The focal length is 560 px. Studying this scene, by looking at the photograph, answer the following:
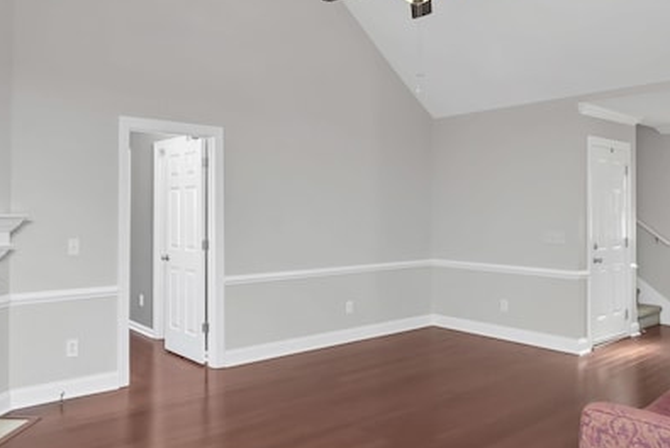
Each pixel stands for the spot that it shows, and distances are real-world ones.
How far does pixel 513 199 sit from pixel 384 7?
2.47 metres

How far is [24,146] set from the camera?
3815mm

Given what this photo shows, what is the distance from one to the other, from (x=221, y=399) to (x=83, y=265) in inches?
56.9

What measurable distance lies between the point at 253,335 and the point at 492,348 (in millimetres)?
2457

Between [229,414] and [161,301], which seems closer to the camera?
[229,414]

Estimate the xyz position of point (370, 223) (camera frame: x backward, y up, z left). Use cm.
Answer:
(-620, 1, -38)

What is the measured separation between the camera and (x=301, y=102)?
5.52 metres

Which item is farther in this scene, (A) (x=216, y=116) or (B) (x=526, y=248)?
(B) (x=526, y=248)

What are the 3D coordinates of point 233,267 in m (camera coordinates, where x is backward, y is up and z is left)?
(-5.05, -0.39, 0.93)

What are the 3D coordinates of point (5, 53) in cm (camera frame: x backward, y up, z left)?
(-367, 116, 225)

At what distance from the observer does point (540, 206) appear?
601 cm

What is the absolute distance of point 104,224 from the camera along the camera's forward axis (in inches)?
168

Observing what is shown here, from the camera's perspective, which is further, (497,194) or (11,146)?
(497,194)

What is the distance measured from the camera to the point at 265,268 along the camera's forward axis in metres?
5.29

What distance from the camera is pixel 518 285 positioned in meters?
6.18

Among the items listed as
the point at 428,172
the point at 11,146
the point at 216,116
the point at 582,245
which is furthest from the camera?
the point at 428,172

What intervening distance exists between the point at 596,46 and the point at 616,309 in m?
2.92

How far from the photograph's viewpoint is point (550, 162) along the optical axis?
5.91m

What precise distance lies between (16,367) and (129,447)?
1.21 m

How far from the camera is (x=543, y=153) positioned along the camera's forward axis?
19.6ft

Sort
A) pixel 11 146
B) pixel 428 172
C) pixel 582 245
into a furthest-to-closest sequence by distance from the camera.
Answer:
pixel 428 172 > pixel 582 245 > pixel 11 146

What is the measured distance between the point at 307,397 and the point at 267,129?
2454 mm

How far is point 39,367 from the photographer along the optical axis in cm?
399
